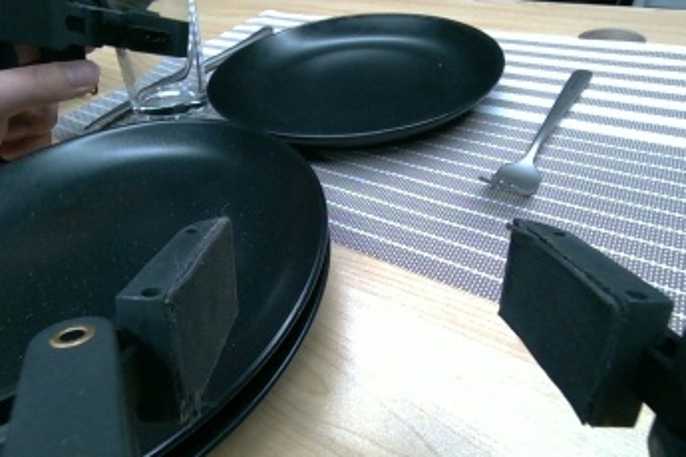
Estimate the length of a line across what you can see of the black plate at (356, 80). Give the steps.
Real size ≈ 20.1 cm
Edge pixels: (209, 95), (502, 66)
Apparent size = √((502 − 209)² + (95 − 66)²) = 294 px
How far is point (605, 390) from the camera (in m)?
0.07
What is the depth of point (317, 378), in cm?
16.7
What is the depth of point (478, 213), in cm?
22.2
